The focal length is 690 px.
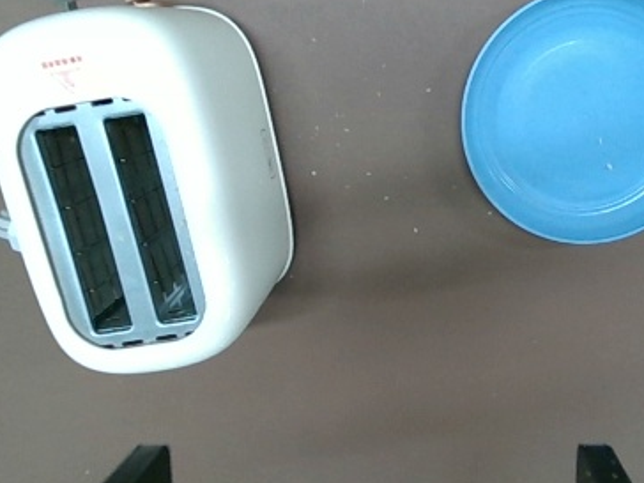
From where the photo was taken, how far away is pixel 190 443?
657 millimetres

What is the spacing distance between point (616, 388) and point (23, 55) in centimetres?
51.6

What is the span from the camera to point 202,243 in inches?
16.46

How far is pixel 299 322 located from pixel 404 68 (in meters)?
0.23

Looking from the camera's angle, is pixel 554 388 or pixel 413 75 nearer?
pixel 413 75

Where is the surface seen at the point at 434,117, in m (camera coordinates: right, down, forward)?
(0.090, -0.099, 0.536)

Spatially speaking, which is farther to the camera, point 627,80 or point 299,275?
point 299,275

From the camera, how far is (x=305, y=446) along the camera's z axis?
2.107ft

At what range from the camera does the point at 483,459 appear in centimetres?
62.1

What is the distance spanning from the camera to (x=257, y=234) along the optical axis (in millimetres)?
470

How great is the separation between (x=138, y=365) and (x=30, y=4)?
11.99 inches

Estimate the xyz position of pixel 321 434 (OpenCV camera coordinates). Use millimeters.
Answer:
(1, 173, 636)

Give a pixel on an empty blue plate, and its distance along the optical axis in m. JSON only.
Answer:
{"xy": [591, 114], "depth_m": 0.512}

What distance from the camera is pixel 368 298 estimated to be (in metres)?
0.59

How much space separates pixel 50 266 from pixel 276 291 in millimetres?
205

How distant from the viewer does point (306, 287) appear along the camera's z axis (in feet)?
1.95

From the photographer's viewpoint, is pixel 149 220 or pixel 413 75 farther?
pixel 413 75

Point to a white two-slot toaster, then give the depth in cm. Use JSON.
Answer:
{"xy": [138, 193], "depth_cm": 45.0}

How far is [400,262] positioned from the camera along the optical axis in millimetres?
576
